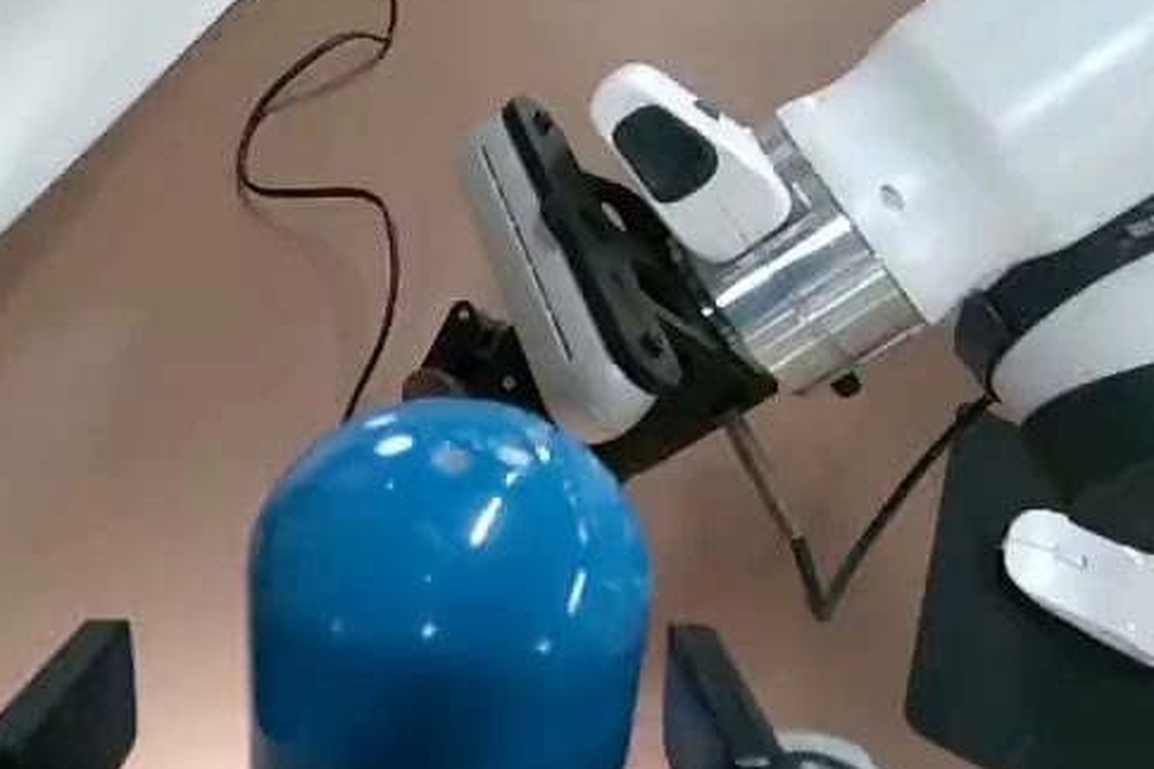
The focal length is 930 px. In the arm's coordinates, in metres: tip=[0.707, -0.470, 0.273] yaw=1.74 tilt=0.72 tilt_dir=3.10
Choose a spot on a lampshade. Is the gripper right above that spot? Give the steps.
Lampshade: at (450, 563)
Going straight down, the gripper lands at: (405, 638)
Error right in the image ~ -0.001 m
Error up in the image ~ -0.006 m, after correcting for the viewing angle (in raw pixels, the point is above the landing spot)
Image right, in the arm's axes = (cos(yaw), sin(yaw)) = (cos(1.74), sin(1.74)) = (-0.168, 0.986)
Image up, in the arm's axes = (-sin(yaw), cos(yaw)) = (-0.986, -0.168)
Move = error right * image right + error up * image up = -0.001 * (-0.168, 0.986) + (-0.006) * (-0.986, -0.168) = (0.006, 0.000) m
Goal = tip + move = (0.707, -0.470) + (0.006, 0.000) = (0.713, -0.470) m
Length of the move = sqrt(0.006**2 + 0.000**2) = 0.006 m
Lined up (within 0.02 m)? 0.006 < 0.02, so yes
